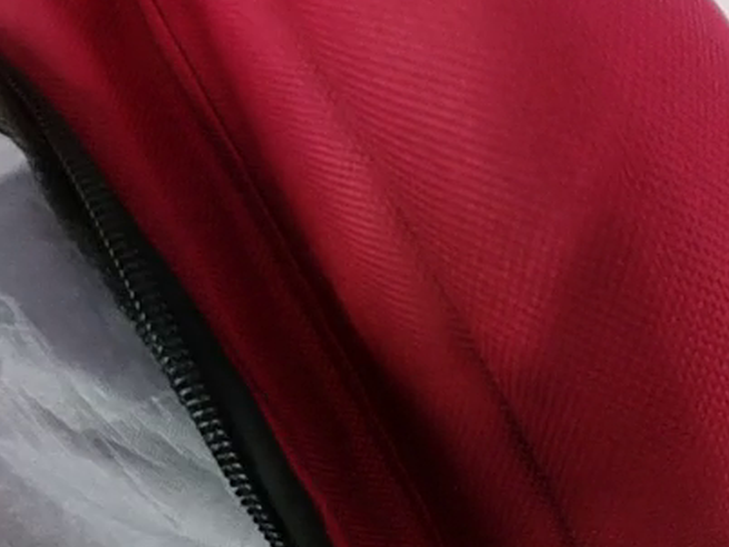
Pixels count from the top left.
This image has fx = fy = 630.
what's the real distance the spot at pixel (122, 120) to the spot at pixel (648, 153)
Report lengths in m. Close to 0.078m.
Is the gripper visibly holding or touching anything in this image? No gripper fingers are visible in the image, so no grasp or contact can be seen.
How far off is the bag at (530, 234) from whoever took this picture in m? 0.069m.
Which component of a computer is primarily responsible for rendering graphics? The graphics processing unit (GPU).
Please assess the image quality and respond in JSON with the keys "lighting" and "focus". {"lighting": "uneven, with bright areas and dark shadows", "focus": "slightly soft"}
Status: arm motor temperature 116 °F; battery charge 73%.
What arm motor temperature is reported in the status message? The reported arm motor temperature is 116 °F.
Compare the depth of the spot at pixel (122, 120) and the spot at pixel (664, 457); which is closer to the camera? The spot at pixel (664, 457), I think.
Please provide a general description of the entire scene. The image is a close-up view of red woven fabric with diagonal folds and seams. A black zipper runs along its edge at the left, and a greyish, wrinkled surface is visible beyond it in the lower left.
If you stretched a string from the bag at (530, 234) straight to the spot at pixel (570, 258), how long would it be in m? Looks like 0.005m.
